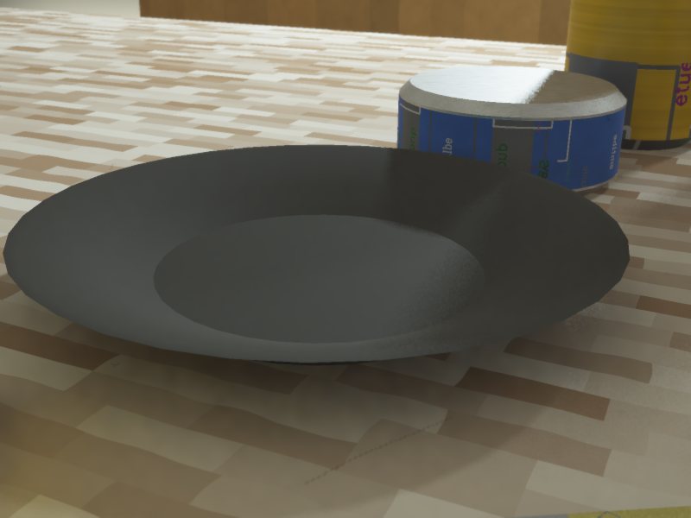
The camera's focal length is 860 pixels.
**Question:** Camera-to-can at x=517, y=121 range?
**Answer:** 0.289m

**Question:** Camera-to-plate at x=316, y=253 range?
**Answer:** 0.245m

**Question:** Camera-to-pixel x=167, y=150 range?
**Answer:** 0.365m

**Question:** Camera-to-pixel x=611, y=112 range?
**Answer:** 0.300m

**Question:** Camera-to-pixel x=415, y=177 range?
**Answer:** 0.285m

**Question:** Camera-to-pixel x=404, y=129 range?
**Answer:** 0.321m

